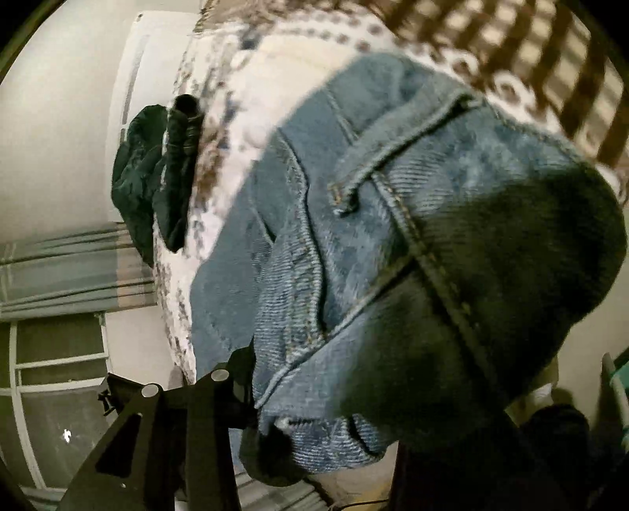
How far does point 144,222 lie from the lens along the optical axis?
48.87 inches

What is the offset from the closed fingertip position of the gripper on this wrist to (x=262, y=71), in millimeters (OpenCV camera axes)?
(-57, -254, 76)

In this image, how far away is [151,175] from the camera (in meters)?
1.05

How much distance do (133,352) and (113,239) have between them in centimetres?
96.9

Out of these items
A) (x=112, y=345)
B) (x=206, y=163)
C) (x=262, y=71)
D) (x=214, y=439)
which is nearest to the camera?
(x=214, y=439)

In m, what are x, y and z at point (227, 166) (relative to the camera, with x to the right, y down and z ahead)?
(-0.107, -0.125, 0.277)

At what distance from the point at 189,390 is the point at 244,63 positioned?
358 millimetres

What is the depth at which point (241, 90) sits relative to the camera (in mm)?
239

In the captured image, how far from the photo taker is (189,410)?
0.06m

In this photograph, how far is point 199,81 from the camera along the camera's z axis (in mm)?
408

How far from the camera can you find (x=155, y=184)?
1069 millimetres

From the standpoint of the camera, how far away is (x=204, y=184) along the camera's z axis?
35.1 centimetres

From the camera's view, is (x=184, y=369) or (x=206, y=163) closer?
(x=206, y=163)

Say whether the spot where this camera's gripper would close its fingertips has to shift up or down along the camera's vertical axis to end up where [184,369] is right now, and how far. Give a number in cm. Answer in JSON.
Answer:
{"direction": "down", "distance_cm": 43.5}

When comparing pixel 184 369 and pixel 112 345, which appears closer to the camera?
pixel 184 369

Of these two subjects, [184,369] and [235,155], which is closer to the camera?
[235,155]

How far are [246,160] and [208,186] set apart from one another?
5.17 inches

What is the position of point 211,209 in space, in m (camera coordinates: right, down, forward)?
(-0.148, -0.082, 0.331)

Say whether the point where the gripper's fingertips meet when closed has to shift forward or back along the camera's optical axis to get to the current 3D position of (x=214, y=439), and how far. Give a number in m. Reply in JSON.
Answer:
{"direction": "back", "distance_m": 0.081}

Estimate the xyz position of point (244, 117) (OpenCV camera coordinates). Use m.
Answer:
(-0.078, -0.171, 0.237)

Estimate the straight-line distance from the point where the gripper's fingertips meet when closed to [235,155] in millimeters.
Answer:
227

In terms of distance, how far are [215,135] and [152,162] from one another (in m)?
1.13

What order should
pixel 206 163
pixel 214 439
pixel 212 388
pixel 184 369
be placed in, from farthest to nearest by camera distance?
pixel 184 369 → pixel 206 163 → pixel 212 388 → pixel 214 439

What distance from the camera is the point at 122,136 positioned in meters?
1.20

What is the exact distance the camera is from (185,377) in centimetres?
99.1

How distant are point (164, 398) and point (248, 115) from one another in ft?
0.89

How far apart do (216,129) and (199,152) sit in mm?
90
